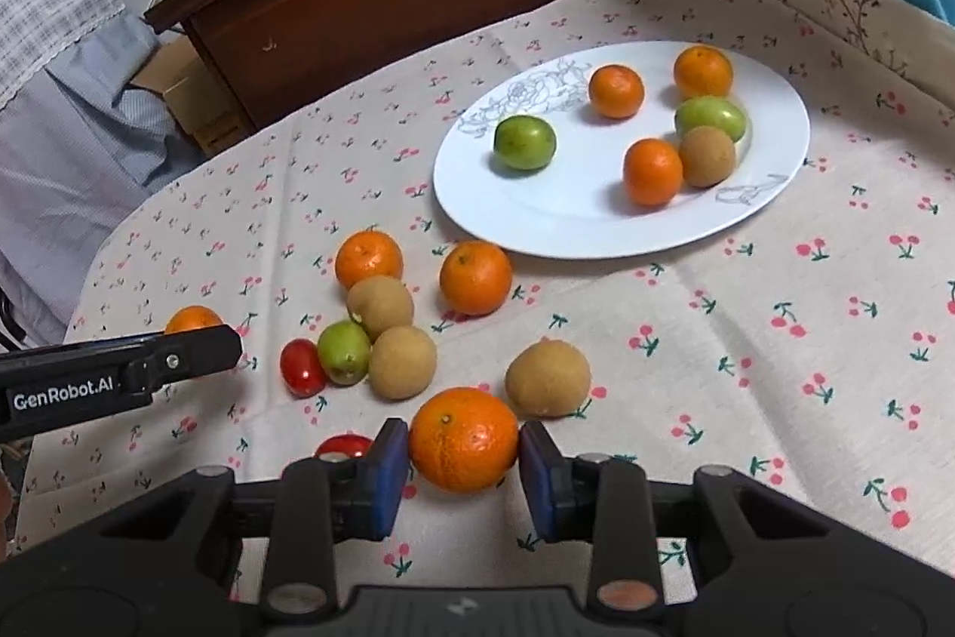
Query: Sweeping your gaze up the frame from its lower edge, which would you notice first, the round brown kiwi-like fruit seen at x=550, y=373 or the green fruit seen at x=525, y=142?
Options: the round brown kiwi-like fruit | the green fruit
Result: the round brown kiwi-like fruit
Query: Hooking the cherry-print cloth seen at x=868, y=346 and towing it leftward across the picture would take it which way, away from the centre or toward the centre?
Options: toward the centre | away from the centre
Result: toward the centre
